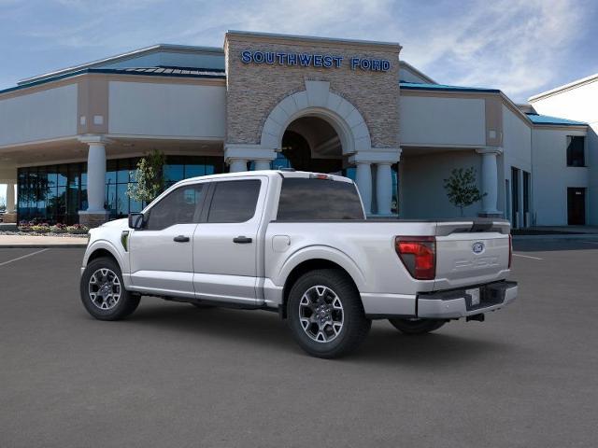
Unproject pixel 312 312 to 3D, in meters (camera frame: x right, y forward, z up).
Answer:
(0.14, 6.00, -0.91)

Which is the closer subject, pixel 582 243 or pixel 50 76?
pixel 582 243

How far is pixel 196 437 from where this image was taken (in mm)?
3770

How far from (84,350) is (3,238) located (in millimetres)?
26340

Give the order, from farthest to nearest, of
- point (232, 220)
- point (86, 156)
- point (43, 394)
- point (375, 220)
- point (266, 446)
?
point (86, 156) > point (232, 220) > point (375, 220) > point (43, 394) > point (266, 446)

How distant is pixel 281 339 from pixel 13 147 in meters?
31.5

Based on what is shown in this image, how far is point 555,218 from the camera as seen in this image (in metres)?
43.8

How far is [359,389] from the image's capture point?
4.83 meters

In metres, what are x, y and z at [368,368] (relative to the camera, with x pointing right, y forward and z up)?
(0.66, 5.54, -1.38)

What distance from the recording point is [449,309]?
535 centimetres

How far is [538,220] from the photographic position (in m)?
43.3

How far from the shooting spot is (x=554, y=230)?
35.6 meters

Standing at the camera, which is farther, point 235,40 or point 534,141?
point 534,141

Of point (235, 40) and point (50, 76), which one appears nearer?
point (235, 40)

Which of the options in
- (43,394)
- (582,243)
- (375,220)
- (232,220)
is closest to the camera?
(43,394)

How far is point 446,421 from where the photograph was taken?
4070mm

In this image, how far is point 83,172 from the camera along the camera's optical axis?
129 ft

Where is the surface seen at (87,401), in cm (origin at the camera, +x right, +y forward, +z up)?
(-163, 448, -138)

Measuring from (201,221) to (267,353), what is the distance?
1931mm

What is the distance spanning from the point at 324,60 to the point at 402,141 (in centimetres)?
635

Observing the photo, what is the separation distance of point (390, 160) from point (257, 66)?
27.3ft

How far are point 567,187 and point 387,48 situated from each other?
72.9 ft

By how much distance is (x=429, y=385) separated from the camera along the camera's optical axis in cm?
498
